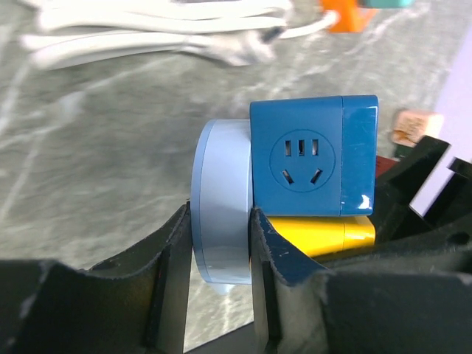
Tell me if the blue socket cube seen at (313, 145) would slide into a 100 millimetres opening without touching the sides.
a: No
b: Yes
b
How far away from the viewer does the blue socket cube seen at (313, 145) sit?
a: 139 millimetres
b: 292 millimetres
a
